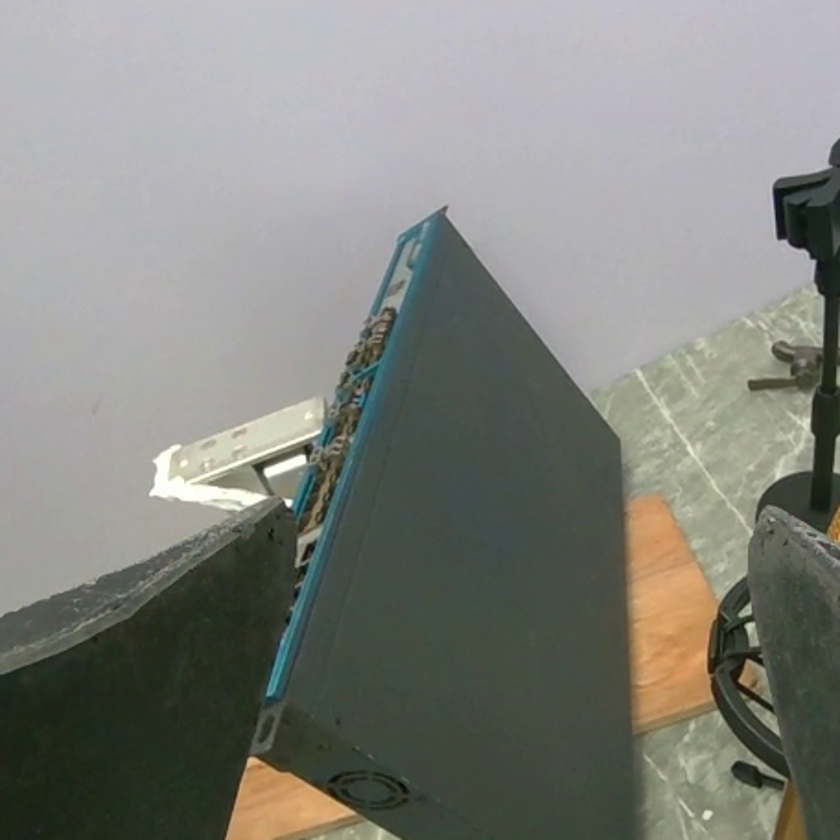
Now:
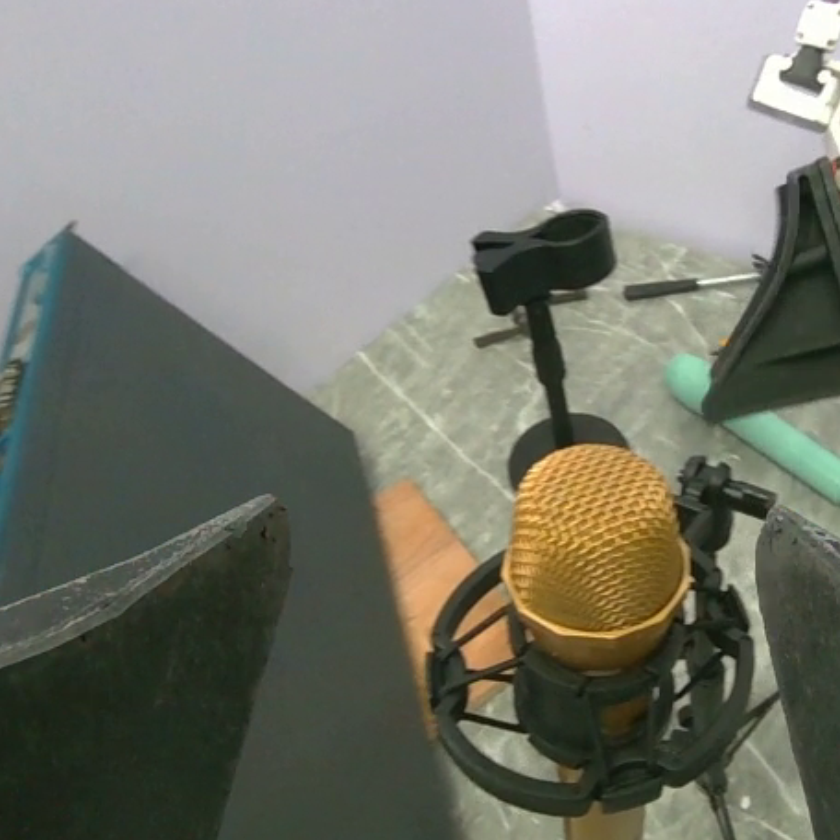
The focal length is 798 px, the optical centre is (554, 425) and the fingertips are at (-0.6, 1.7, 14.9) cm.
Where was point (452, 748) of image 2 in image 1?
[729, 705]
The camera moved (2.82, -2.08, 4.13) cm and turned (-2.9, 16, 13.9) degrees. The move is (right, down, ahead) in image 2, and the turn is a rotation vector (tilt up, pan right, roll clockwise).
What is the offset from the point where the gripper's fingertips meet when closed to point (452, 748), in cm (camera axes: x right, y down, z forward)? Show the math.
Same point in image 1: (729, 705)
Lens distortion: small
With the camera's turn undone = (729, 705) rotated by (2.9, -16, -13.9) degrees = (559, 631)
Disparity in y = 631 - 748 = -117 px
Pixels from centre = 631 - 425 = 206 px
Depth = (focal length * move down - pixels from centre * move ahead) / disparity = (798 * (-2.08) - 206 * 4.13) / (-117) = (-1659.84 - 850.78) / (-117) = -2510.62 / (-117) = 21.5 cm
Right of the camera = (x - centre x) * depth / focal length = (452 - 554) * 21.5 / 798 = -2.7 cm
Down from the camera = (y - centre y) * depth / focal length = (748 - 425) * 21.5 / 798 = 8.7 cm
From the fingertips = (right, down, depth) - fingertips = (-2.7, 8.7, 21.5) - (-0.6, 1.7, 14.9) = (-2.1, 7.0, 6.6) cm
Between the fingers? no
